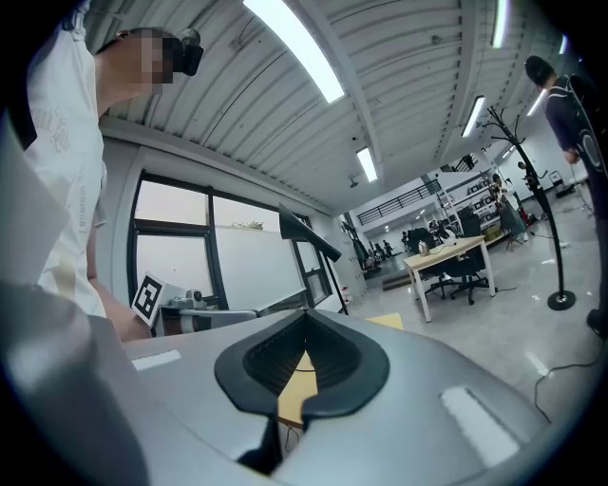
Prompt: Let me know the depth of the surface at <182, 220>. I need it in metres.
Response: 1.38 meters

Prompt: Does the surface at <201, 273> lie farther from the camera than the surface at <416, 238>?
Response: No

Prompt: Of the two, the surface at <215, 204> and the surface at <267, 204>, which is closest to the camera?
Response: The surface at <215, 204>

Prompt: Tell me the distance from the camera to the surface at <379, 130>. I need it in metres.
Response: 1.94 meters

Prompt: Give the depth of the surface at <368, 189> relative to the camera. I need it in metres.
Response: 4.01 meters

